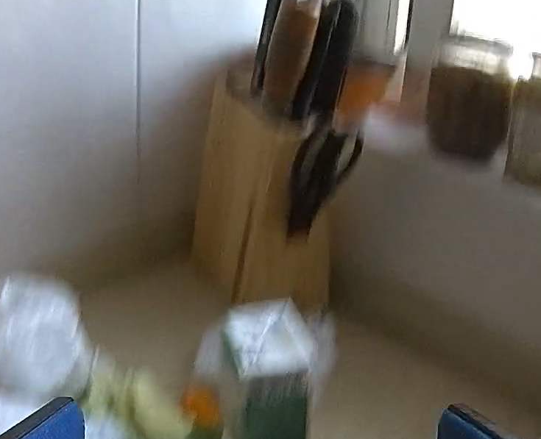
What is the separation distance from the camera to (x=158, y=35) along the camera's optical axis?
545mm

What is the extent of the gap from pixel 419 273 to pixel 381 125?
0.550 ft

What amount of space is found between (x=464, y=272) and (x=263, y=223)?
19.0cm

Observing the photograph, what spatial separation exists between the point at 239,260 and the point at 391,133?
0.667 ft

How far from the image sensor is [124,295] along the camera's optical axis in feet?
1.85

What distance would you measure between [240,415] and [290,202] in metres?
0.24

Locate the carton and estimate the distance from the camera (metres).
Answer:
(269, 373), 0.283 metres

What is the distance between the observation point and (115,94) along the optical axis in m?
0.54

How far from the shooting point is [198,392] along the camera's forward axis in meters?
0.43

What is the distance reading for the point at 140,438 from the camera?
0.33 meters

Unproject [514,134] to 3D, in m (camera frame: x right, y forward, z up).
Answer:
(0.216, 0.455, 0.080)

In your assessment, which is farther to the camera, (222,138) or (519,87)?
(222,138)

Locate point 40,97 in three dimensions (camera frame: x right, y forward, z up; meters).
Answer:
(-0.213, 0.477, 0.118)

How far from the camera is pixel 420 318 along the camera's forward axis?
52.6 centimetres

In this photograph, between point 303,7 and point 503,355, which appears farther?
point 503,355

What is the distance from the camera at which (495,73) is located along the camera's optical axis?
1.528 feet

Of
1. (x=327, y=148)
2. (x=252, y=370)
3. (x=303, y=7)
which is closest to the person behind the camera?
(x=252, y=370)

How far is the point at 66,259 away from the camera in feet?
1.80
